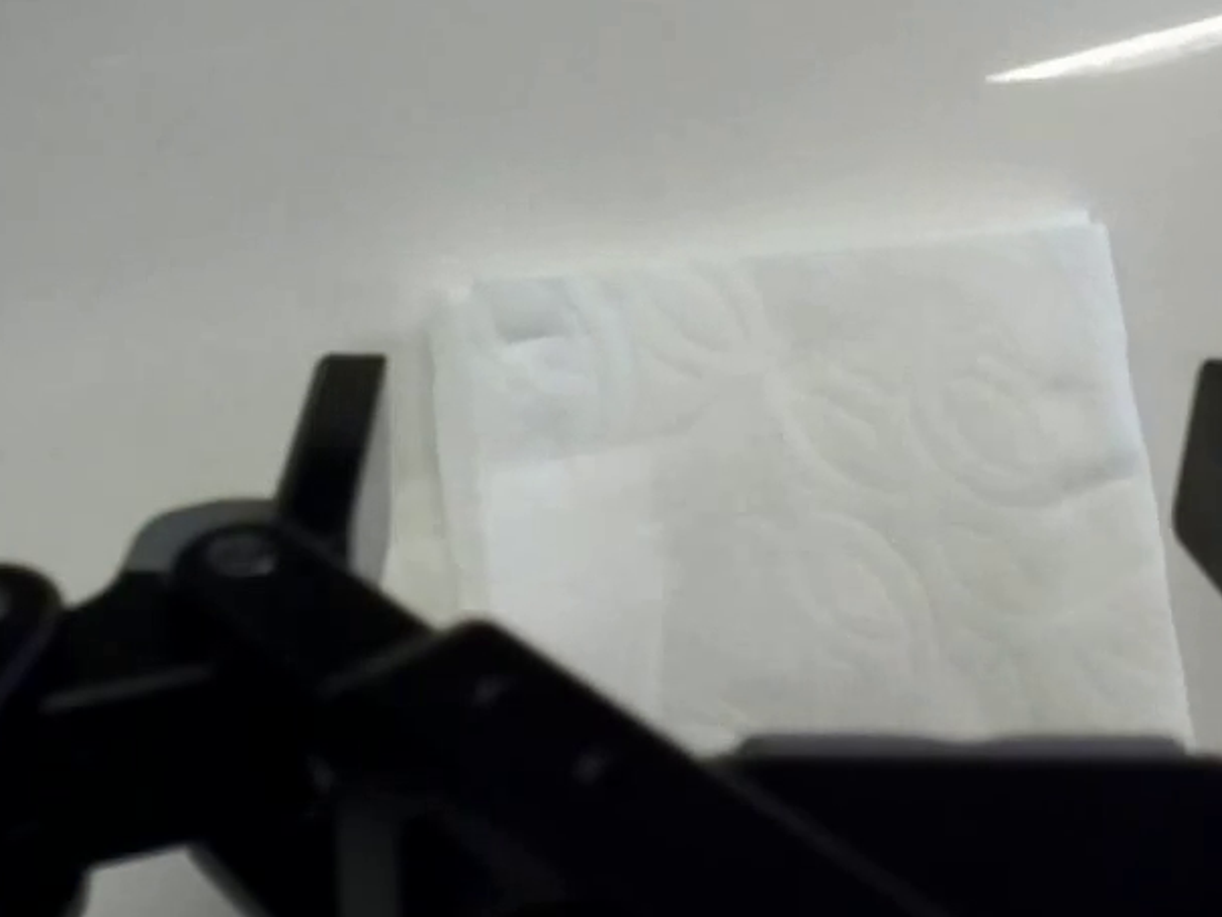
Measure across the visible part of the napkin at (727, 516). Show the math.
Actual size ≈ 12.7 cm
Edges: (447, 544), (1150, 474)
Apparent size = sqrt((1150 - 447)^2 + (544 - 474)^2) = 706 px
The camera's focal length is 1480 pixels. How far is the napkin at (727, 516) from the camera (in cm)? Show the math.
Depth = focal length * actual size / apparent size = 1480 * 12.7 / 706 = 26.6 cm
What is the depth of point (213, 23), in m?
0.228
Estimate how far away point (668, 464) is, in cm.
24.6
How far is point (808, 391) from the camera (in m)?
0.252
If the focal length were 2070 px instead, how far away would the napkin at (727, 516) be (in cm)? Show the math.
Depth = focal length * actual size / apparent size = 2070 * 12.7 / 706 = 37.2 cm
